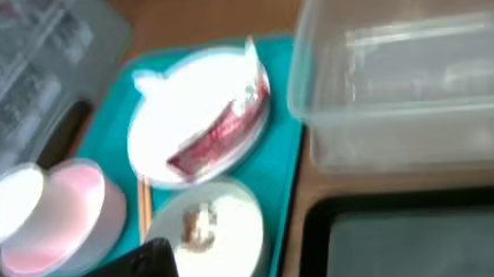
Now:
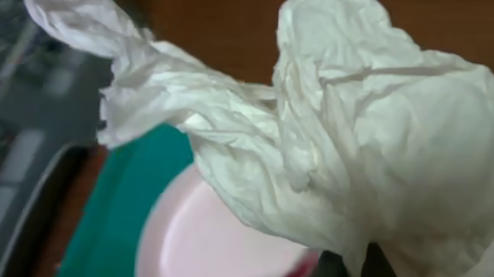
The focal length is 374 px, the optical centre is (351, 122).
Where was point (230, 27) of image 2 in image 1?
[190, 18]
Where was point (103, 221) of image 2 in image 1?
[101, 142]
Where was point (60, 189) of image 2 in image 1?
[71, 131]
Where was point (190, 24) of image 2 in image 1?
[163, 23]
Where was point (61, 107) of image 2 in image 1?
[74, 70]
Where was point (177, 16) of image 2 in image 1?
[155, 22]
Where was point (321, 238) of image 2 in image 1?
moved
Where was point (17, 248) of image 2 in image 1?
[40, 162]
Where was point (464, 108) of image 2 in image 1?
out of view
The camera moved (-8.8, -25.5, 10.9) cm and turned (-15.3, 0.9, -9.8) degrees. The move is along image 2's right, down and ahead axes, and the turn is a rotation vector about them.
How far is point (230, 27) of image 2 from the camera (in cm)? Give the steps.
In image 1: (190, 18)
Lens distortion: small
Without the rotation = (190, 18) rotated by (15.3, -0.9, 9.8) degrees = (193, -134)
Parallax in y = -134 - 27 = -161 px
Pixels from centre = -134 - 122 = -256 px
Depth = (focal length * move down - pixels from centre * move ahead) / parallax = (374 * (-25.5) - (-256) * 10.9) / (-161) = (-9537 - (-2790.4)) / (-161) = -6746.6 / (-161) = 41.9 cm
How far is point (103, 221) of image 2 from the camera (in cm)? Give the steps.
In image 1: (101, 142)
Lens distortion: small
Without the rotation = (101, 142) rotated by (15.3, -0.9, 9.8) degrees = (92, -5)
Parallax in y = -5 - 221 = -226 px
Pixels from centre = -5 - 122 = -127 px
Depth = (focal length * move down - pixels from centre * move ahead) / parallax = (374 * (-25.5) - (-127) * 10.9) / (-226) = (-9537 - (-1384.3)) / (-226) = -8152.7 / (-226) = 36.1 cm
